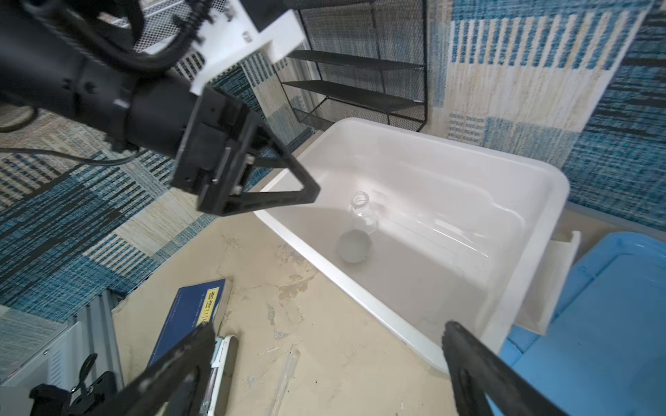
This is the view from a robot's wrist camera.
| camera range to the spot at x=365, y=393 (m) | 0.32 |
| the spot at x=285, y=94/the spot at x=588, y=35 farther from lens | spot at x=285, y=94 |
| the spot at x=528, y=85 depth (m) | 0.37 |
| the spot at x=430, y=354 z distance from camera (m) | 0.18 |
